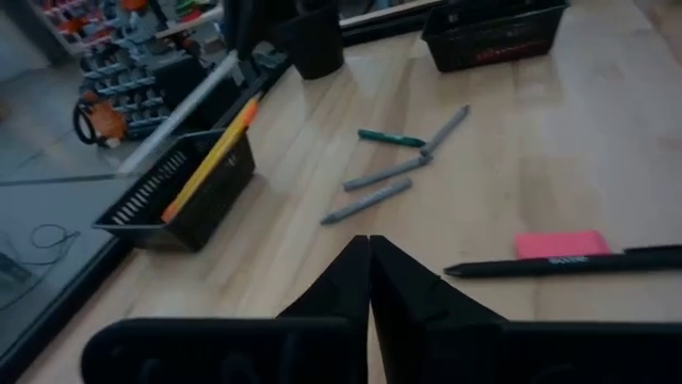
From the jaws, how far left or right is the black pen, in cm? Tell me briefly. Looks like 16.4 cm right.
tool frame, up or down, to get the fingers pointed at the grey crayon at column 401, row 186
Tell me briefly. You'd move down.
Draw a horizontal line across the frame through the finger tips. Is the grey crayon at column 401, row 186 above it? Yes.
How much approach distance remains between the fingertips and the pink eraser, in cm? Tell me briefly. The pink eraser: 9.5 cm.
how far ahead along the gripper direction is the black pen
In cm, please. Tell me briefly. Around 7.0 cm to go.
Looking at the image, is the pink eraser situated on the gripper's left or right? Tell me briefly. Right!
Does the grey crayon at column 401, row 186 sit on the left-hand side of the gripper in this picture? No
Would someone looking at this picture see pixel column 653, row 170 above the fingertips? Yes.
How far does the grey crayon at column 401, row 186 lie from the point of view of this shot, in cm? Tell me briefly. It's about 30.6 cm away.
